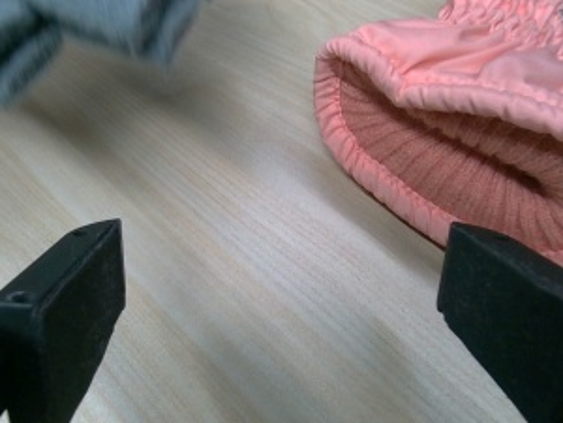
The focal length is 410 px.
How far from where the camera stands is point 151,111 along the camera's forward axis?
0.17 m

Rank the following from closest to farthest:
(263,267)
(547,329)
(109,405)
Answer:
(547,329)
(109,405)
(263,267)

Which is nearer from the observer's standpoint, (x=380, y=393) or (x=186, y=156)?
(x=380, y=393)

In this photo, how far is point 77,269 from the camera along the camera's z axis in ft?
0.22

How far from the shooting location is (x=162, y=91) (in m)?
0.17

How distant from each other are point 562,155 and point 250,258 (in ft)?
0.29

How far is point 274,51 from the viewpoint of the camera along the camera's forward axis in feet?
0.62

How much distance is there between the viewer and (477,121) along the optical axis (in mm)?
111

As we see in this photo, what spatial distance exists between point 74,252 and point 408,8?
19.6 cm

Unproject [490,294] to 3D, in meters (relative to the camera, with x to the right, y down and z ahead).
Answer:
(0.038, 0.015, 0.078)

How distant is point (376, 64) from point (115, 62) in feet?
0.42

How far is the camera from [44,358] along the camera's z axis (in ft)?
0.19

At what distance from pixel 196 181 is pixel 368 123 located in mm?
65

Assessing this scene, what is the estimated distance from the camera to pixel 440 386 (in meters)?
0.12

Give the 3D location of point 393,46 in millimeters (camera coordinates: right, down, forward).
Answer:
(32, -47, 120)

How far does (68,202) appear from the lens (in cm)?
14.6

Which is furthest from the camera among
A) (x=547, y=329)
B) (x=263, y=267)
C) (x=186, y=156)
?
(x=186, y=156)

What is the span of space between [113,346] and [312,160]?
0.10 meters

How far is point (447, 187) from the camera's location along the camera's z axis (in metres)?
0.13

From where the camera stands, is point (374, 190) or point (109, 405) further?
point (374, 190)

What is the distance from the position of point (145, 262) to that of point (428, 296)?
0.09 metres

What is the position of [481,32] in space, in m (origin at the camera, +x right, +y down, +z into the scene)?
(0.059, -0.053, 0.127)

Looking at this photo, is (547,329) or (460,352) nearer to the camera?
(547,329)
